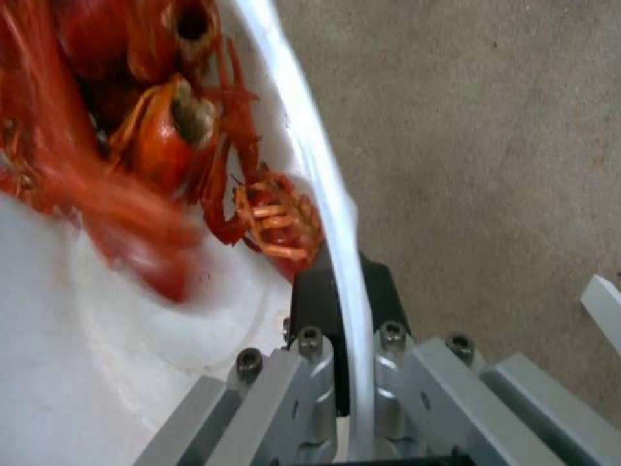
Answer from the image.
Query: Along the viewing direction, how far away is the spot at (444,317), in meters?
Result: 0.729
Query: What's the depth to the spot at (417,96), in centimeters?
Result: 64.4
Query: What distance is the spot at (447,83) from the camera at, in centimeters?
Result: 62.5
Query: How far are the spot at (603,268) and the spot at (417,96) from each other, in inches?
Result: 17.6
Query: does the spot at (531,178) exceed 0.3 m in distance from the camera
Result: yes
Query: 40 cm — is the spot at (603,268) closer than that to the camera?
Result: no
